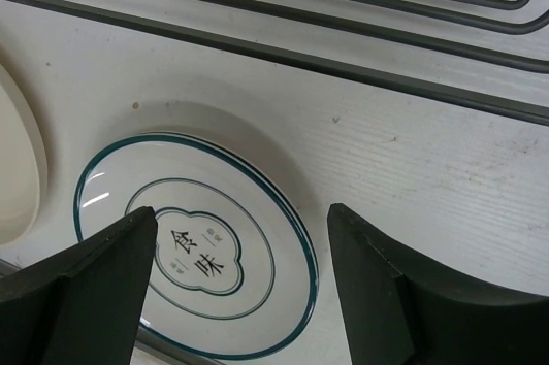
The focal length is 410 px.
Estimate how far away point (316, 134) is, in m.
0.23
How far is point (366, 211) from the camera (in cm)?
24.1
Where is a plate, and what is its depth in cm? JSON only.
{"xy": [231, 292], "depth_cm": 28.9}
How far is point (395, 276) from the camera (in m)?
0.08
